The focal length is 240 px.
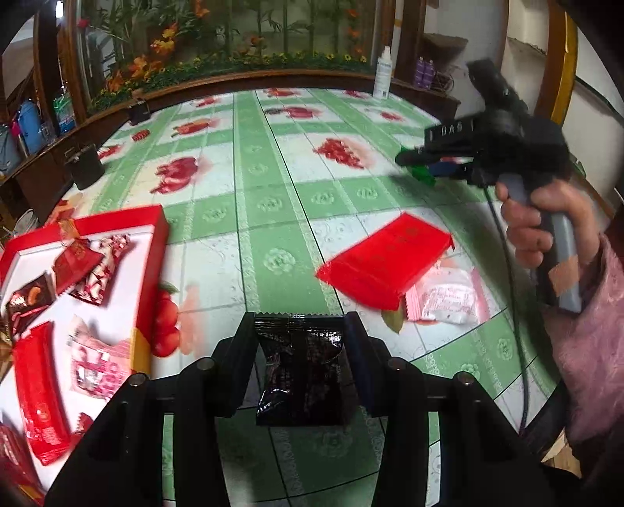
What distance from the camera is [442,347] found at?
136 millimetres

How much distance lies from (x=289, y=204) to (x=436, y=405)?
0.197 meters

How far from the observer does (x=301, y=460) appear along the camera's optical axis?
93 mm

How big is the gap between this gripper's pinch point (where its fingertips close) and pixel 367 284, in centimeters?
5.0

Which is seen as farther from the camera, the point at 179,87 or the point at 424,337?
the point at 179,87

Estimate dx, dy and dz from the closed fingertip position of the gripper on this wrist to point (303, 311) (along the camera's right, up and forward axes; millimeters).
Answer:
(2, -1, 22)

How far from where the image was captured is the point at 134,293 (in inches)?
5.79

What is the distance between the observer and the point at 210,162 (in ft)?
0.905

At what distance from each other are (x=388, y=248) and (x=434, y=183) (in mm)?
160

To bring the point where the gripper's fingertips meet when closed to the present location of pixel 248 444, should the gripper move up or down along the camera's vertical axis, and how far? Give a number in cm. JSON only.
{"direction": "down", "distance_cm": 6.6}

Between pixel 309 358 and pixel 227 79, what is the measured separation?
1301mm

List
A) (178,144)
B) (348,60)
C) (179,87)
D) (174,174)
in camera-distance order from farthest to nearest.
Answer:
(348,60)
(179,87)
(178,144)
(174,174)

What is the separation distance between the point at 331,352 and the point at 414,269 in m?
0.081

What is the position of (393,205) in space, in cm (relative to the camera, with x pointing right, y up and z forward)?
(9.5, 5.1, 22.9)

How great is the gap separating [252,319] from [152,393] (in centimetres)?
6.0

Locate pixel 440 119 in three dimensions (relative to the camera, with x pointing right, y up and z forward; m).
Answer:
(0.946, 0.923, 1.235)

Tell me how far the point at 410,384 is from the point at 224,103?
0.622 meters

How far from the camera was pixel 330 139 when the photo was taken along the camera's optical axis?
12.89 inches

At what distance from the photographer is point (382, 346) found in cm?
8.9

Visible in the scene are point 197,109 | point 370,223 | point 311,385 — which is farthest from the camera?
point 197,109

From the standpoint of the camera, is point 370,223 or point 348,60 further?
point 348,60

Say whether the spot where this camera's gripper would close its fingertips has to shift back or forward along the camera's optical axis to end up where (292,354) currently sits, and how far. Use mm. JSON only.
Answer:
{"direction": "back", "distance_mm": 19}

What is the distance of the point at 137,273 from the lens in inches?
6.27

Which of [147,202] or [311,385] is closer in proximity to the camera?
[311,385]

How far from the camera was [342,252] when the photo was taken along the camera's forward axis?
170 millimetres

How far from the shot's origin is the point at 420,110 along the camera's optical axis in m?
0.499

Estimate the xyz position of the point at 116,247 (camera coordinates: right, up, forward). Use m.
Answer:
(-0.153, 0.007, 0.158)
